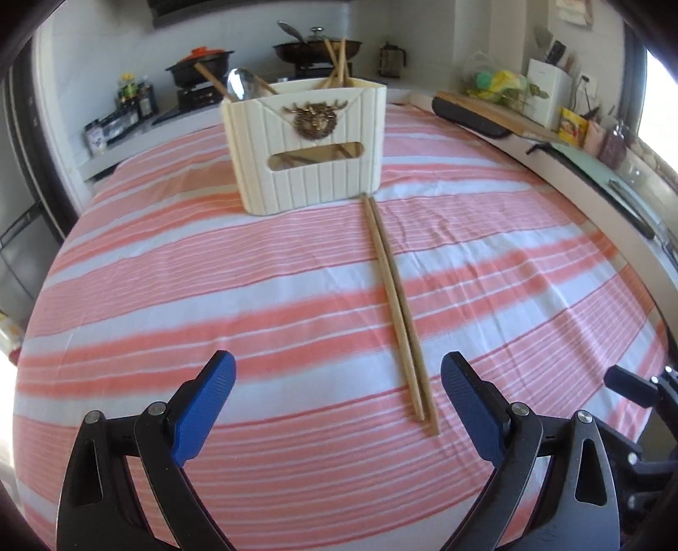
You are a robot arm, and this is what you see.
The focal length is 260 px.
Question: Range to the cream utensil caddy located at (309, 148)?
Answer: Around 0.225 m.

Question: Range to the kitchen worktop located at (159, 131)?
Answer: Around 0.488 m.

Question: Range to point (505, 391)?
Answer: Around 0.139 m.

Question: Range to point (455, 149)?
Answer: Around 0.401 m.

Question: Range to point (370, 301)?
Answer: Around 0.192 m.

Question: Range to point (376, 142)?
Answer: Around 0.242 m.

